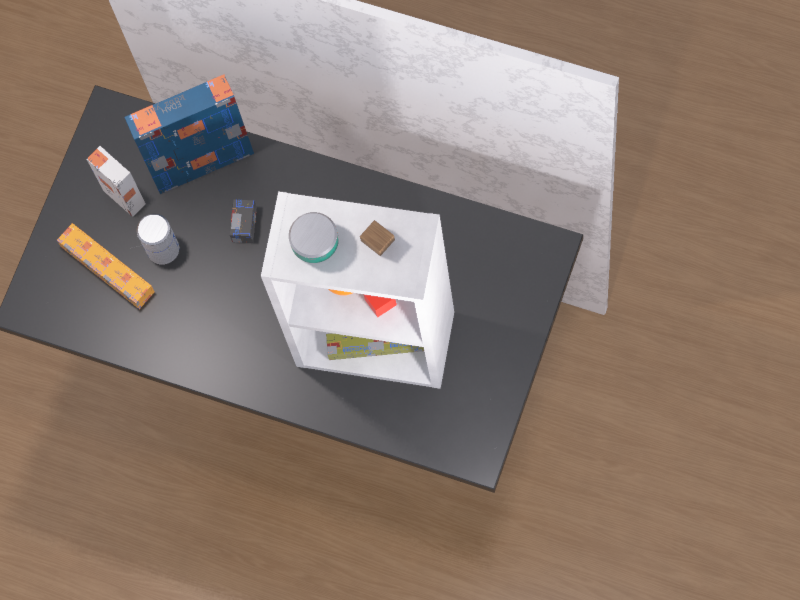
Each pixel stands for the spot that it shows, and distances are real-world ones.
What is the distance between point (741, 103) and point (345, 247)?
192.2 centimetres

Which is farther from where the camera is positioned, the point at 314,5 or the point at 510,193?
the point at 510,193

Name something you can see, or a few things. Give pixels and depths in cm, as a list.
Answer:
- box [190, 134]: 436.1 cm

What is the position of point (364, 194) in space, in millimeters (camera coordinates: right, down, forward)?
(-71, -212, 4519)

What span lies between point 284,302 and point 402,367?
39.3 cm

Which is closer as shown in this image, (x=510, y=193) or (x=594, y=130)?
(x=594, y=130)

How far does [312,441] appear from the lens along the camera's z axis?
5.341m

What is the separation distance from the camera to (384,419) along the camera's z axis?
4366 mm

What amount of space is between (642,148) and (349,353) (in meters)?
1.432

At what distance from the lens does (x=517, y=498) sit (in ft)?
17.262

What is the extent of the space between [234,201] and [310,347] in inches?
13.37

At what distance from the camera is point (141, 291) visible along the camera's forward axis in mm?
4444

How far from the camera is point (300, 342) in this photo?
431.5cm

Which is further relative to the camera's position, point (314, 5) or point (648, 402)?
point (648, 402)

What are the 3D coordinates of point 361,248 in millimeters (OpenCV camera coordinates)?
(-67, -90, 3906)

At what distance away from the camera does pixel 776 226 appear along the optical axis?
5.431 meters

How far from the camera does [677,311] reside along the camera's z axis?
17.651 ft

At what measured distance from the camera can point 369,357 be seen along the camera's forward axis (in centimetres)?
439.1
